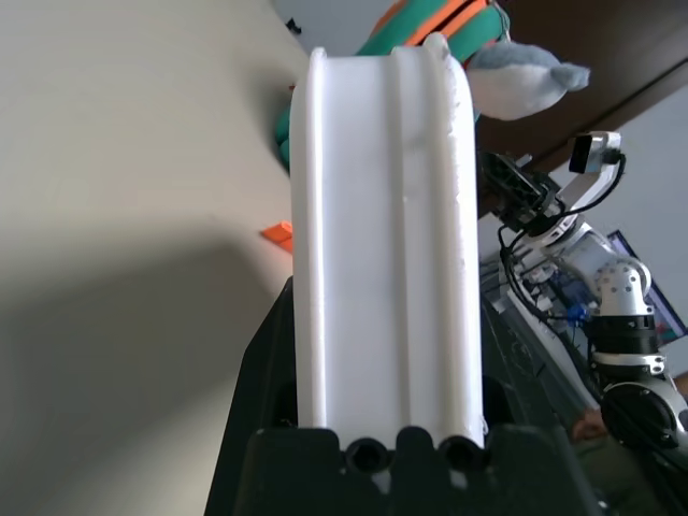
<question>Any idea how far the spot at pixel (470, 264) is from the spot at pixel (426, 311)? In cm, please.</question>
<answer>1.1 centimeters</answer>
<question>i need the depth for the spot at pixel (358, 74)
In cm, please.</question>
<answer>7.6 centimeters</answer>
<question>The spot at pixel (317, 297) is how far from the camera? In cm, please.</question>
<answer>7.1 centimeters</answer>
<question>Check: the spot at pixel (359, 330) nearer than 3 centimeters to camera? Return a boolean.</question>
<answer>false</answer>
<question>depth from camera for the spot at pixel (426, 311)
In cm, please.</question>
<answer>7.1 centimeters</answer>
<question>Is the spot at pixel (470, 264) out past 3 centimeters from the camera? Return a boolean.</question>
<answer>true</answer>
